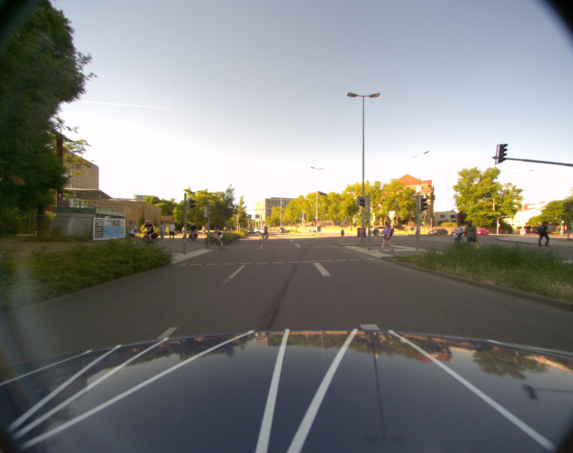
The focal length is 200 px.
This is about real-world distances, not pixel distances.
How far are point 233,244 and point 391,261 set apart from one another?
14.3 metres

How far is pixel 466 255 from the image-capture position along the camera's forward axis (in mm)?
7010

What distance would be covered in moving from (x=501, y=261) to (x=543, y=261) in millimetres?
1099

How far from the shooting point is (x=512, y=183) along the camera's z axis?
196 ft

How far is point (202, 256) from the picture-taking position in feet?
38.6

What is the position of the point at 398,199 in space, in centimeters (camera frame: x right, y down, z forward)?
(3705, -985, 6700)

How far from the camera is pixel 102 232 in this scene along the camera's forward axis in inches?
626

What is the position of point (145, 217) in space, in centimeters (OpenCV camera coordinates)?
(-2593, -210, 3676)

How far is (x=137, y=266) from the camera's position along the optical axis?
21.4 feet

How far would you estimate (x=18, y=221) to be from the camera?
64.5 ft

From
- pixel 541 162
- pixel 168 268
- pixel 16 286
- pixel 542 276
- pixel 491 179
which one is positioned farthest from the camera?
pixel 491 179

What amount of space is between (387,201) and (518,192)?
35.6m

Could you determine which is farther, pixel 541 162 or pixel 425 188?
pixel 425 188

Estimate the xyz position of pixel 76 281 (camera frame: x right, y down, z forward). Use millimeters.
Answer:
(-4938, 1241, 4707)

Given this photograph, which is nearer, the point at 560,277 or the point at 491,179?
the point at 560,277

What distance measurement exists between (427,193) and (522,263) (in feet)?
272

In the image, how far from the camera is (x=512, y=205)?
70719 mm

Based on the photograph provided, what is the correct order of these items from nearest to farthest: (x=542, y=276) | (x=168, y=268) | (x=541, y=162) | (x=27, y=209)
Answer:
(x=542, y=276), (x=168, y=268), (x=27, y=209), (x=541, y=162)

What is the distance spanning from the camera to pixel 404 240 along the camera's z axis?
20.8 m

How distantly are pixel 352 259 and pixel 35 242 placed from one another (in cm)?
2118

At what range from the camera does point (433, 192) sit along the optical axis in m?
76.4

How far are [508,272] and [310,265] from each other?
250 inches
